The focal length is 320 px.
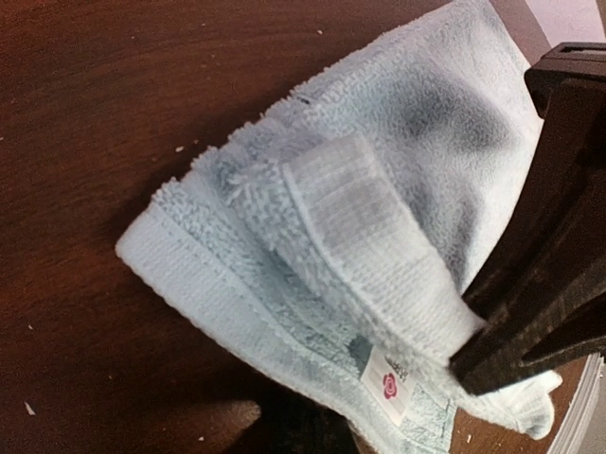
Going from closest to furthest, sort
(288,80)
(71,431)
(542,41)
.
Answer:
(71,431) < (288,80) < (542,41)

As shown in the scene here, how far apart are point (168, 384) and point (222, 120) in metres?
0.081

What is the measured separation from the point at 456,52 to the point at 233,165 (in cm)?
16.2

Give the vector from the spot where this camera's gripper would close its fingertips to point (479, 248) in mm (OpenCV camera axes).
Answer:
(80, -47, 45)

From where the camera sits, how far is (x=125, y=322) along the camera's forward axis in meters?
0.074

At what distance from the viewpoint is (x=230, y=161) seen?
84 mm

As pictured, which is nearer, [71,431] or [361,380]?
[71,431]

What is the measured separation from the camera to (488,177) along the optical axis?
0.489 feet

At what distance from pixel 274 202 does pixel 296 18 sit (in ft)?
0.338

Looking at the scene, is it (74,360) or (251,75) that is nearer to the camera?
(74,360)

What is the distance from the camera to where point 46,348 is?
0.061 metres

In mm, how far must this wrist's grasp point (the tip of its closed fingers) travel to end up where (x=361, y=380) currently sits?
17

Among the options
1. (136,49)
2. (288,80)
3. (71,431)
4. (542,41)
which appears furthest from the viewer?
(542,41)

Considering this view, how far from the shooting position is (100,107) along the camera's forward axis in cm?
7.6

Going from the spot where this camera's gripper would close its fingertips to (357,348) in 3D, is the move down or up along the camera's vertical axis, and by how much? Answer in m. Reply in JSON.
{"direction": "up", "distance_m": 0.018}

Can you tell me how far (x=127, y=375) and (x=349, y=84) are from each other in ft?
0.399

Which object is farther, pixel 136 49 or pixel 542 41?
pixel 542 41

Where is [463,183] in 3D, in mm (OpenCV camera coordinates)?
(72, -25, 138)

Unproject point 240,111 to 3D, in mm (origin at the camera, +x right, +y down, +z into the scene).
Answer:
(-23, -41, 98)

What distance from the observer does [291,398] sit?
8.3 centimetres

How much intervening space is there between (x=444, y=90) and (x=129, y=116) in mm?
143

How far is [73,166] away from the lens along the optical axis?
0.071 meters

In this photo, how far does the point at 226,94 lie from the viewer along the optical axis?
96 millimetres

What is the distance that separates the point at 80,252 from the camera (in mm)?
70

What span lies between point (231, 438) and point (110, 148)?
9.3 cm

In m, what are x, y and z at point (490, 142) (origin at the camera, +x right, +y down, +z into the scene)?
(0.100, -0.053, 0.154)

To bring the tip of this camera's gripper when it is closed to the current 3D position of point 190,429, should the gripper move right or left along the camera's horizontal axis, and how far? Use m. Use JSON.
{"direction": "left", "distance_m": 0.036}
